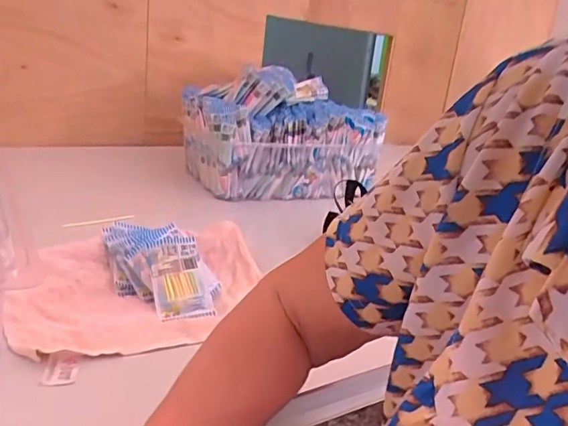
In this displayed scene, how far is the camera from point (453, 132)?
0.270 meters

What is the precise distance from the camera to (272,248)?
3.573 feet

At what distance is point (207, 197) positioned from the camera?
1.153 m

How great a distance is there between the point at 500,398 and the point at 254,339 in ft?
0.549

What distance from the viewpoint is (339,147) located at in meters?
1.078

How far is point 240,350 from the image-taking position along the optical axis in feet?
1.102

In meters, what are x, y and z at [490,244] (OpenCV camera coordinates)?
(0.099, 0.015, 0.242)

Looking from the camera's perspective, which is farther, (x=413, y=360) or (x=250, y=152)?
(x=250, y=152)

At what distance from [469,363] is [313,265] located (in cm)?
15.7

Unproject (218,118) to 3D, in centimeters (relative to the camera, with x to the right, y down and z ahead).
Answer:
(-12.6, -18.1, 96.4)

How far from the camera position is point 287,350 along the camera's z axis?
34.7 cm

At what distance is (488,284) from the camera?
0.221m

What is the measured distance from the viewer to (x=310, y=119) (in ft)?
3.428

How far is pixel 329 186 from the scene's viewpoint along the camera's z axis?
1.128 meters

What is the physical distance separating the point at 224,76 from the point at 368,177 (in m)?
0.879

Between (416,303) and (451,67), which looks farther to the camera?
(451,67)

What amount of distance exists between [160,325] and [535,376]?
425 millimetres

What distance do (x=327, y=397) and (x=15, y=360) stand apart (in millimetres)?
311

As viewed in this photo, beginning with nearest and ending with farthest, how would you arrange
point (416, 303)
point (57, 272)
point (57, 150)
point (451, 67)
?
point (416, 303) → point (57, 272) → point (57, 150) → point (451, 67)

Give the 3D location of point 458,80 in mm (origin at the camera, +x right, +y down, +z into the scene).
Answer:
(715, -545, 2063)

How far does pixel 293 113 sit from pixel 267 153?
10.2 centimetres

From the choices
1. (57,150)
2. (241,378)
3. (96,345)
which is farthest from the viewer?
(57,150)
